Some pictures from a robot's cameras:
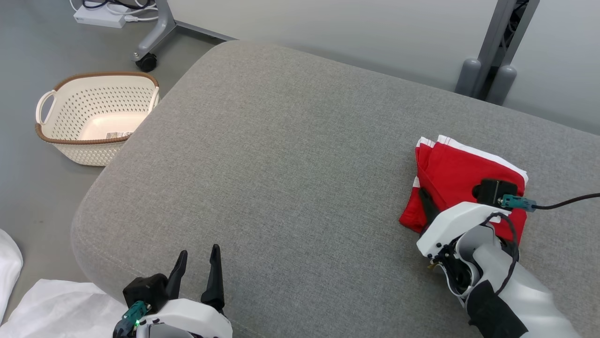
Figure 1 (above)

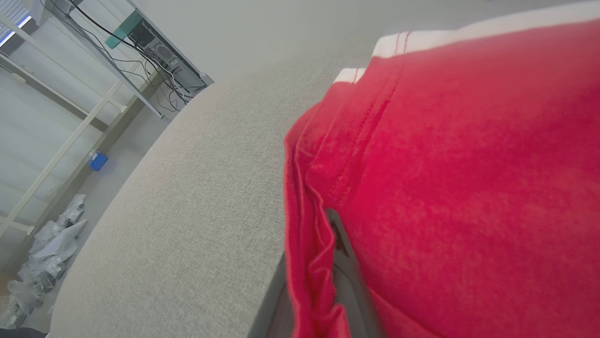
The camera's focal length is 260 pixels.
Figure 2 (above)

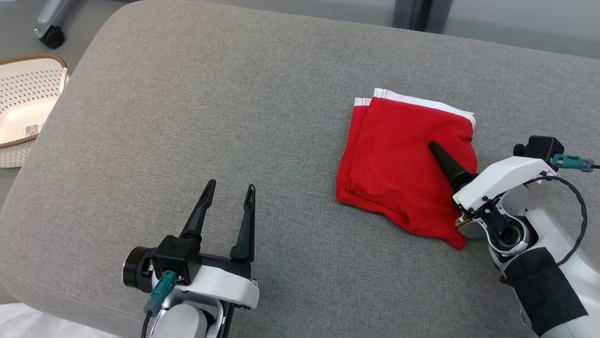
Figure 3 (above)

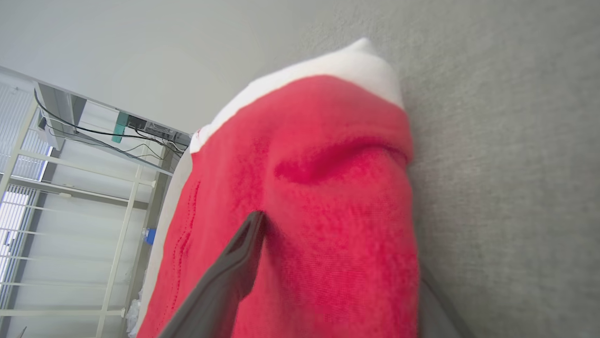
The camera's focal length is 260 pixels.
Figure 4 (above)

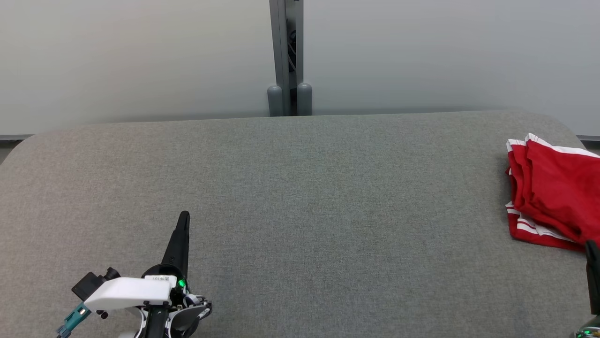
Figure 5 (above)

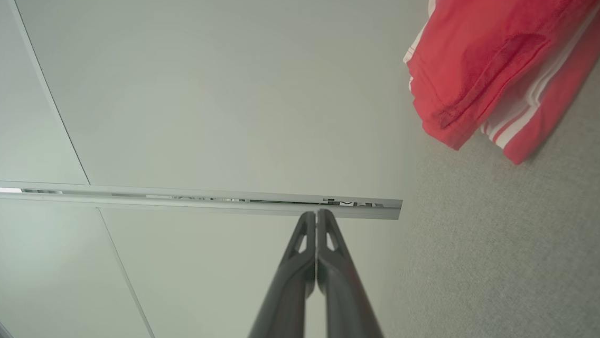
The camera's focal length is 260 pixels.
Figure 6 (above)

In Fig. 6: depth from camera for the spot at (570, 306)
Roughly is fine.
It's about 5 in away.
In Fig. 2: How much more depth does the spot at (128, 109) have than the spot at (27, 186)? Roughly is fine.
Something like 12 in.
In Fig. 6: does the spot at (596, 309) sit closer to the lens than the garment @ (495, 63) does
Yes.
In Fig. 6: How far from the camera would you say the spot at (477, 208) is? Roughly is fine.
9 in.
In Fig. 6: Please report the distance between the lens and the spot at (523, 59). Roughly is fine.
That's 6 in.
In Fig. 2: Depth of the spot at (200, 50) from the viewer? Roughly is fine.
Roughly 37 in.
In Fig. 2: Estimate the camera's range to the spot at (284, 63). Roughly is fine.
13 in, roughly.
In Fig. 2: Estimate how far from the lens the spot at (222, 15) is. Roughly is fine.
Roughly 30 in from the viewpoint.
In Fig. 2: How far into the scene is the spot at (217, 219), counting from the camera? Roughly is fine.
8 in from the camera.
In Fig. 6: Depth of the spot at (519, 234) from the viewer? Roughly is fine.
7 in from the camera.
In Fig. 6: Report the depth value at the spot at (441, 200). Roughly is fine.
Roughly 12 in.
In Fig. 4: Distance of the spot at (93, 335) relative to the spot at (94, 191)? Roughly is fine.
Estimated: 34 in.
